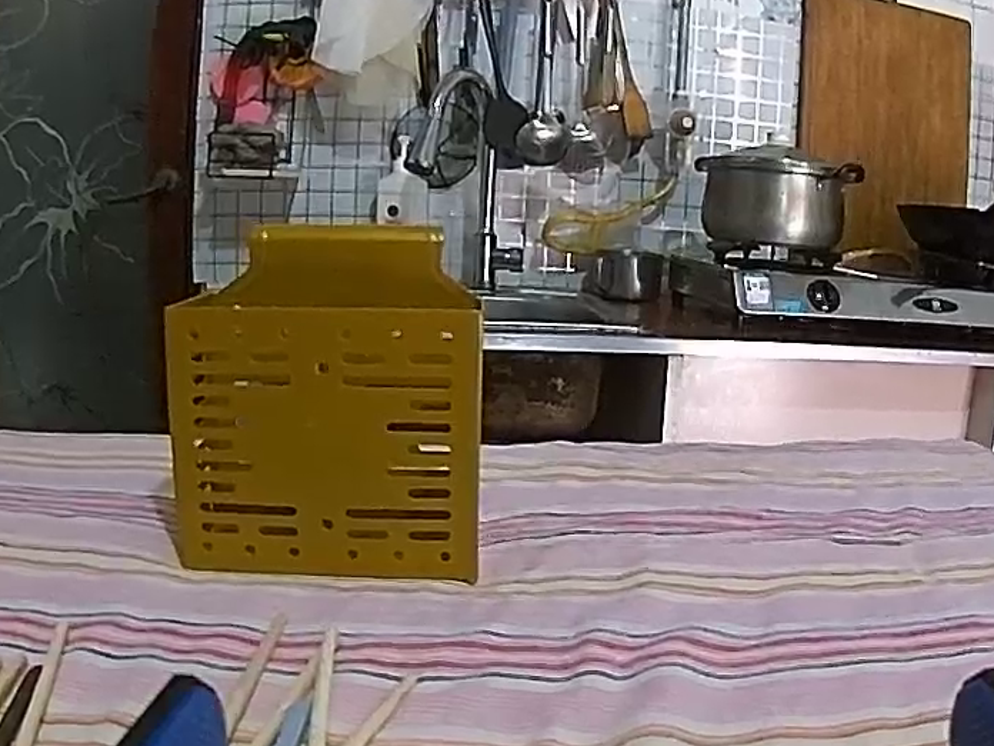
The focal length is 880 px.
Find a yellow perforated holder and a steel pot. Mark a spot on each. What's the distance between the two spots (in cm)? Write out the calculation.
Yellow perforated holder: pixel (330, 379), depth ≈ 39.5 cm
Steel pot: pixel (766, 192), depth ≈ 137.9 cm
Gap across the image ≈ 54.0 cm
Depth gap = 137.9 − 39.5 = 98.4 cm
Distance = √(gap across the image² + depth gap²) = √(54.0² + 98.4²) = 112.2 cm
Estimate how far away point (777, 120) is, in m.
1.75
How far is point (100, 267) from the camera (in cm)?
160.0
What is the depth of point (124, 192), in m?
1.57
